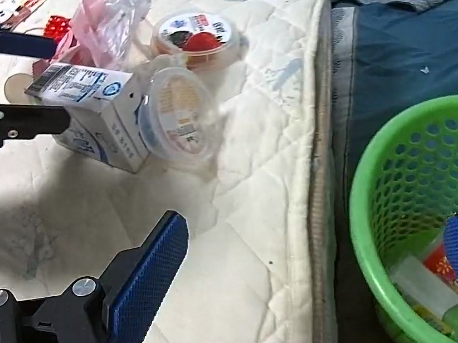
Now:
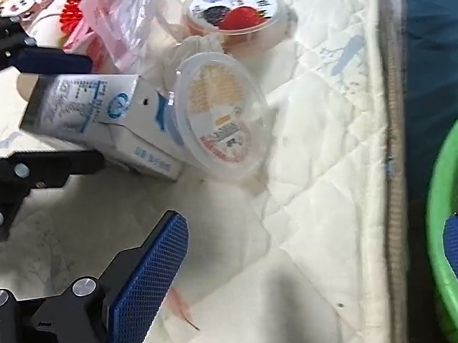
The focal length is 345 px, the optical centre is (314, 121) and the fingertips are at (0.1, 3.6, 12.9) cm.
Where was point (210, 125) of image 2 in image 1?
[174, 123]
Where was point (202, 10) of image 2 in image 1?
[169, 34]
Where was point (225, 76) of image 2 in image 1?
[187, 87]
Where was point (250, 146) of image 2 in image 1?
[204, 143]
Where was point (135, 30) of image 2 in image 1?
[120, 45]
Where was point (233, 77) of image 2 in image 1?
[193, 88]
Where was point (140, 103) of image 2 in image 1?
[127, 95]
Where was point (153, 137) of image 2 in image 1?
[129, 126]
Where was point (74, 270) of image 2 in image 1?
[56, 245]
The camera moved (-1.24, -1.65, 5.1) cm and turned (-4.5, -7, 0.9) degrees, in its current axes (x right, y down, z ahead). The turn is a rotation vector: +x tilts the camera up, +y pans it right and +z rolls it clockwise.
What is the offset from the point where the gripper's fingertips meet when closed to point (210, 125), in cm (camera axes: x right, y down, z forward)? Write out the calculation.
Same point in image 1: (174, 123)
Lens distortion: small
Corrected for the turn = (174, 123) rotated by (4.5, 7, -0.9) degrees = (221, 98)
Shift in y = 98 - 125 = -27 px
Pixels from centre = 98 - 121 = -23 px
Depth = (focal length * move down - pixels from centre * move ahead) / shift = (345 * (-1.65) - (-23) * 5.1) / (-27) = (-569.25 - (-117.3)) / (-27) = -451.95 / (-27) = 16.7 cm
Right of the camera ≈ -5.2 cm
Down from the camera ≈ 0.2 cm
Offset = (right, down, depth) - fingertips = (-5.2, 0.2, 16.7) - (0.1, 3.6, 12.9) = (-5.3, -3.4, 3.8) cm
Between the fingers? no
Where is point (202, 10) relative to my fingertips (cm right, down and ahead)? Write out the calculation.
Same point in image 1: (169, 34)
Lens distortion: too large to triangulate
Depth ≈ 26.2 cm
Right of the camera ≈ -9.2 cm
Down from the camera ≈ -9.1 cm
Offset = (right, down, depth) - fingertips = (-9.2, -9.1, 26.2) - (0.1, 3.6, 12.9) = (-9.3, -12.7, 13.3) cm
Between the fingers? no
